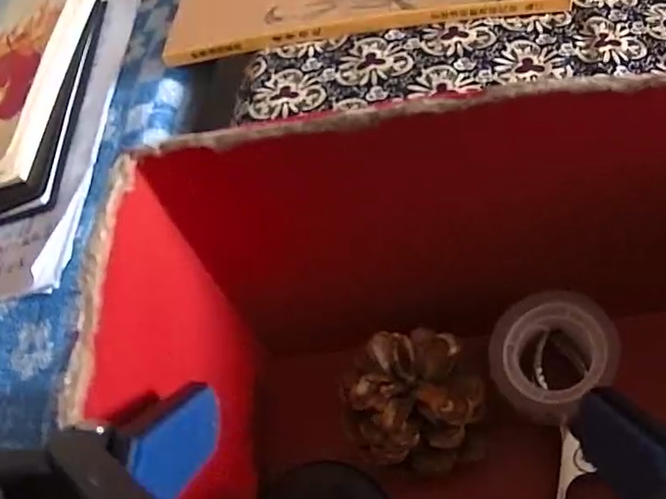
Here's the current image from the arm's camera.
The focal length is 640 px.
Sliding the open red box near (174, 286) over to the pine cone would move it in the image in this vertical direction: down.
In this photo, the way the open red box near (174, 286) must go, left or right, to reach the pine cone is right.
